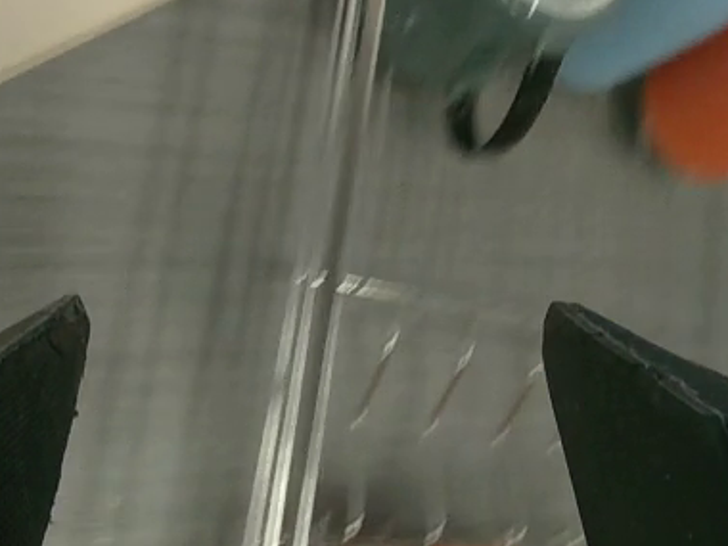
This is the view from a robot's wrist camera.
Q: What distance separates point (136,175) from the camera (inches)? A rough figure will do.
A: 12 in
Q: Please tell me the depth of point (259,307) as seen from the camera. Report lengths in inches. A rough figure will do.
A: 13 in
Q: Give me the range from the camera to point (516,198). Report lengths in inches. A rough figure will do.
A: 15 in
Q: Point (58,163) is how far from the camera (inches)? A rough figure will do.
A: 12 in
